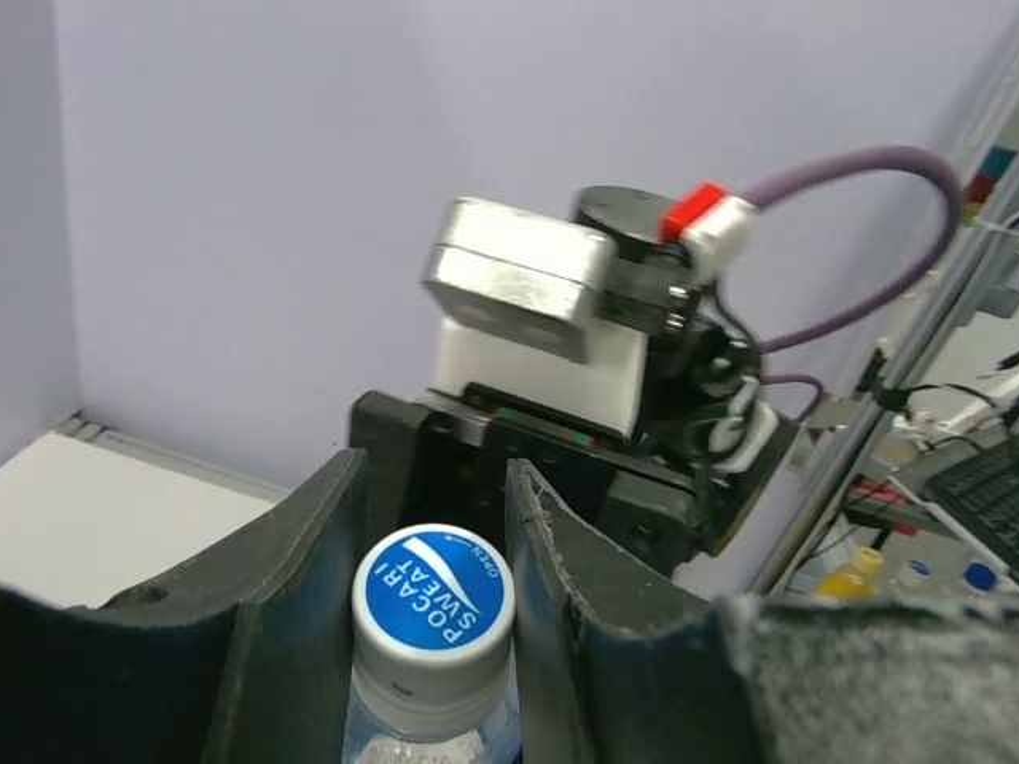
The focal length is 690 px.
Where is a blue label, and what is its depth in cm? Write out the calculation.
Position in the image: (435, 576)
Opposite edges: (434, 532), (434, 648)
Size in the image = 648 - 532 = 116 px
Real size ≈ 2.1 cm
Distance = focal length * real size / size in the image = 690 * 2.1 / 116 = 12.5 cm
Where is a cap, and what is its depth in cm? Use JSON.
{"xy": [866, 561], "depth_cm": 81.5}
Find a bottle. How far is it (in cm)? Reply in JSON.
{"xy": [430, 680], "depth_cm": 11.7}
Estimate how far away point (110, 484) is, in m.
0.931
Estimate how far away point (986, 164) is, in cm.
70.0
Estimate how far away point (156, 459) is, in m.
1.015
